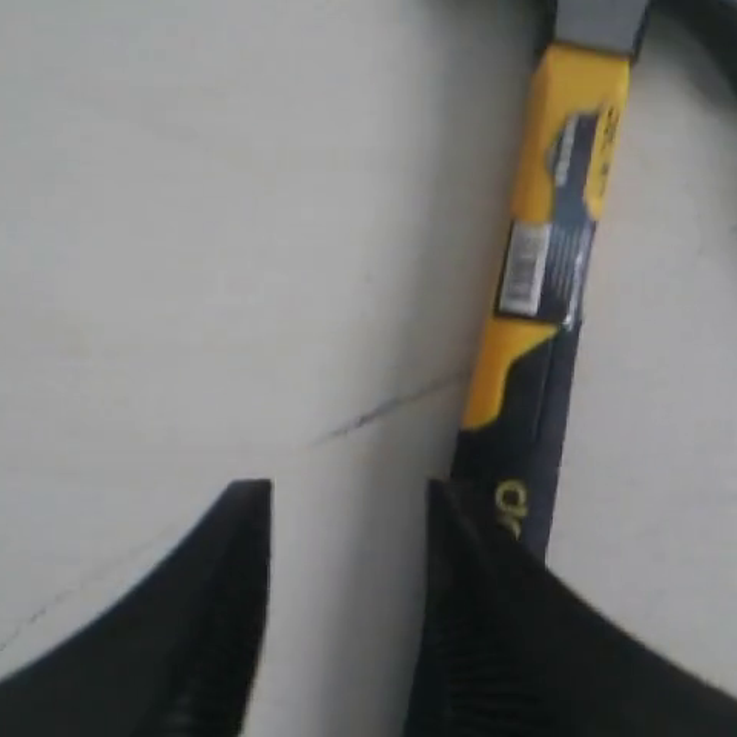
### Find the depth of the hammer.
A: 805 millimeters
B: 96 millimeters
C: 397 millimeters
D: 195 millimeters
D: 195 millimeters

### Is the hammer within 23 millimeters of the gripper's line of approach?
A: Yes
B: No
B: No

